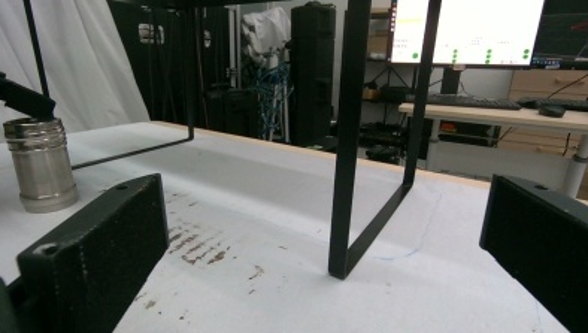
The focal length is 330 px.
Estimate the distance between the camera and the point at x=275, y=121. Use metres. Format: JSON
=> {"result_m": 2.424}
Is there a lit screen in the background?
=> Yes, a lit screen is visible at the upper right.
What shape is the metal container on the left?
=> Roughly cylindrical
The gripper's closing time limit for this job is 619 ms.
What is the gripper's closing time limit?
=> 619 ms
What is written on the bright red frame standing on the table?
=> The frame standing on the table is black, not red, and no writing is visible on it.
